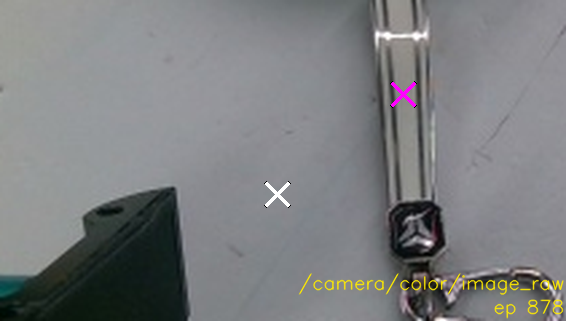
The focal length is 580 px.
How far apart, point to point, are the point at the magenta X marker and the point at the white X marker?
It's about 5.0 centimeters.
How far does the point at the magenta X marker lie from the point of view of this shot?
The camera is 18.1 centimeters from the point at the magenta X marker.
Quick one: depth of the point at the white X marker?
I'd say 18.5 centimeters.
